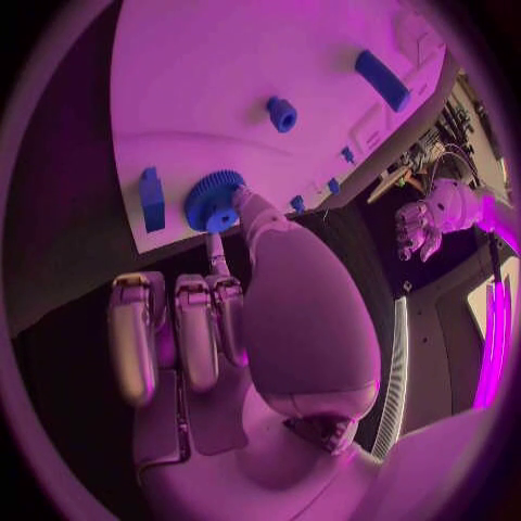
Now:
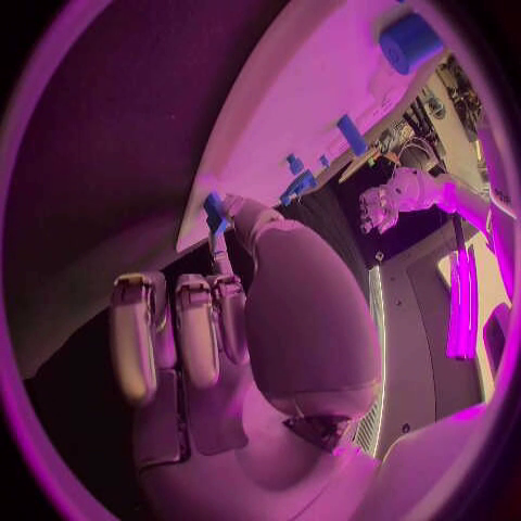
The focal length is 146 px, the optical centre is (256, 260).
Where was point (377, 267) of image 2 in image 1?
[404, 299]
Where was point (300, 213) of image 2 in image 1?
[325, 234]
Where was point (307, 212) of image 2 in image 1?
[333, 233]
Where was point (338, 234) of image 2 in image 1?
[364, 260]
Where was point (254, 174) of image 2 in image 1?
[206, 133]
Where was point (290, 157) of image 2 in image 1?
[271, 104]
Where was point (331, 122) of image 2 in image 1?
[342, 52]
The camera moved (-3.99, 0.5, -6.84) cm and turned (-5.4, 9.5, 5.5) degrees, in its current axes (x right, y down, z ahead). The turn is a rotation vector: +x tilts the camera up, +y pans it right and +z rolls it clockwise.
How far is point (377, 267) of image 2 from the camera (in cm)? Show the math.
In image 1: (404, 299)
Lens distortion: too large to triangulate
Depth by eye ≈ 227.4 cm
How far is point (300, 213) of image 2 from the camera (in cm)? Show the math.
In image 1: (325, 234)
Lens distortion: too large to triangulate
Depth by eye ≈ 124.3 cm
